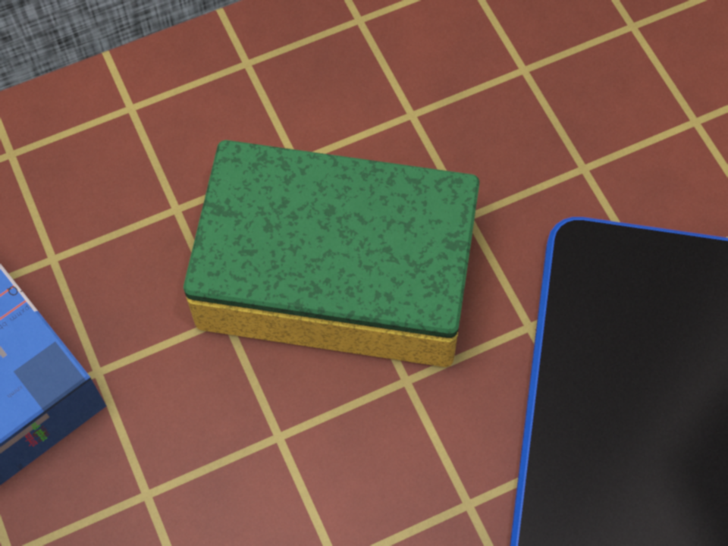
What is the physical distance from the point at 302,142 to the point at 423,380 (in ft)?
0.320

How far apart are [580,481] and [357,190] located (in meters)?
0.114

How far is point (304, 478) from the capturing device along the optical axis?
41.3 centimetres

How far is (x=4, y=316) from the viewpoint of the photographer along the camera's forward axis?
40.6cm

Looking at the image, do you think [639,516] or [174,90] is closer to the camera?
[639,516]

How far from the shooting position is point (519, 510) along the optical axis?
1.312ft

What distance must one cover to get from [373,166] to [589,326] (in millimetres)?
87

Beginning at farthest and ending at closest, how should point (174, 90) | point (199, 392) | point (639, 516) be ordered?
point (174, 90) → point (199, 392) → point (639, 516)

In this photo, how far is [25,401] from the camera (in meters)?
0.394

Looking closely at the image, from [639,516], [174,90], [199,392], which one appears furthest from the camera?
[174,90]

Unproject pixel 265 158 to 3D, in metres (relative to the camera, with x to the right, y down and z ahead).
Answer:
(-0.032, -0.037, 0.424)

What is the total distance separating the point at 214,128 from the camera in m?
0.466

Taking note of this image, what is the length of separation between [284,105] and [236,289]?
92 mm

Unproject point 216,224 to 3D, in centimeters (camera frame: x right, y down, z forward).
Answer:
(-4.6, -1.5, 41.4)

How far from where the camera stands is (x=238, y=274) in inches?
16.03

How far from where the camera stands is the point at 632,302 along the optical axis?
0.428 m

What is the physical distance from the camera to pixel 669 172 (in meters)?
0.457

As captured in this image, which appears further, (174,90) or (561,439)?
(174,90)

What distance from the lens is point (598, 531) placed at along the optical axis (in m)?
0.397

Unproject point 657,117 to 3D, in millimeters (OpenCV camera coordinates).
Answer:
(104, -55, 466)

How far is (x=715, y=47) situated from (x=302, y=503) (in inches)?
8.80

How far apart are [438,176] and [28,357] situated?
140mm

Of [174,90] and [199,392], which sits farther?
[174,90]
